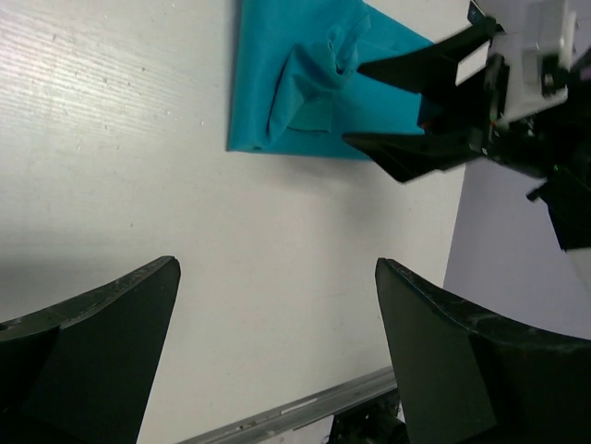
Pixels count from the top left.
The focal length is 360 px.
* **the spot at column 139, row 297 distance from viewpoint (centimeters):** 11
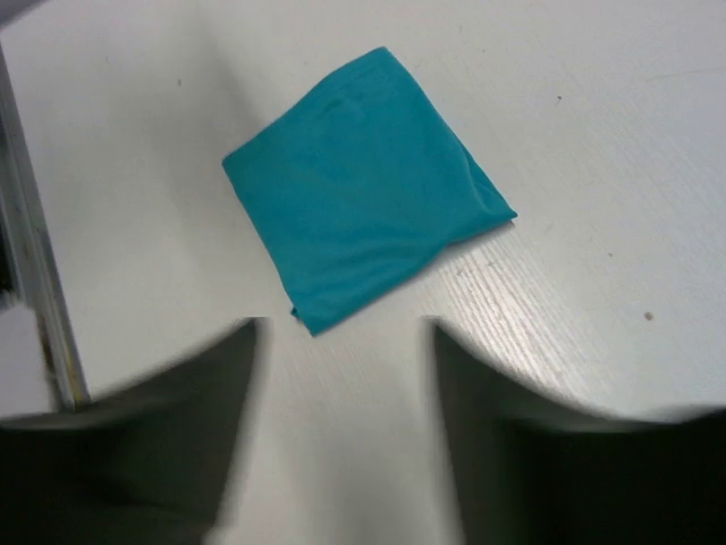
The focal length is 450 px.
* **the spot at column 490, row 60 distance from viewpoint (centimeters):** 43
